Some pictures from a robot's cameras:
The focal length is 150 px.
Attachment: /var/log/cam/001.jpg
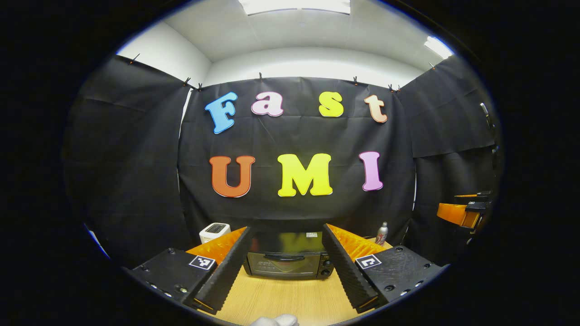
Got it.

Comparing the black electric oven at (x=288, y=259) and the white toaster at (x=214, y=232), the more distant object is the white toaster.
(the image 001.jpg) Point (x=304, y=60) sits 1055 mm from the camera.
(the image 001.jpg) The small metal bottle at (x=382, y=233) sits 539 mm from the camera.
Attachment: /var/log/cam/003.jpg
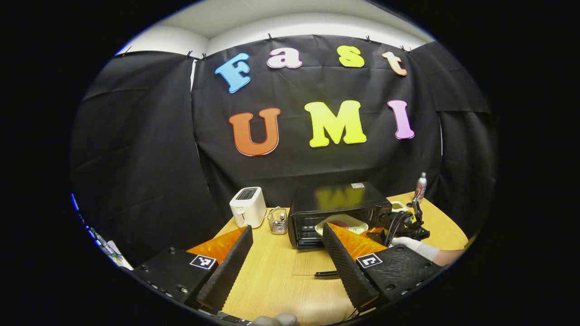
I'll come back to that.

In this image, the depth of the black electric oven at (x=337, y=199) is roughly 433 mm.
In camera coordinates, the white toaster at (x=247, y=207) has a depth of 537 mm.
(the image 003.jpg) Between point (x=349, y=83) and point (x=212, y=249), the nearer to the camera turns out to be point (x=212, y=249).
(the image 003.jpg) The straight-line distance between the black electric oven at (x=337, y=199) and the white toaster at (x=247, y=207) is 342 mm.
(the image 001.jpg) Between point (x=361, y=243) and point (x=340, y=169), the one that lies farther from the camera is point (x=340, y=169).
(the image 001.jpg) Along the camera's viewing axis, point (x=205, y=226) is 759 mm out.
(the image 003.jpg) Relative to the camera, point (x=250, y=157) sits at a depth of 775 mm.
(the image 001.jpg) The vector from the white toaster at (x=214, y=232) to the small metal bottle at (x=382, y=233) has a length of 831 mm.
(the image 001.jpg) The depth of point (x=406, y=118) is 885 mm.
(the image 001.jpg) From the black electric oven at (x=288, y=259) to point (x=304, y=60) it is 1664 mm.
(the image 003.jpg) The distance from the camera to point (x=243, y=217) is 546 mm.
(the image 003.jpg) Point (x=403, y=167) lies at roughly 698 mm from the camera.
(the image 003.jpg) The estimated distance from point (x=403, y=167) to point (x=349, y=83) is 669 mm.
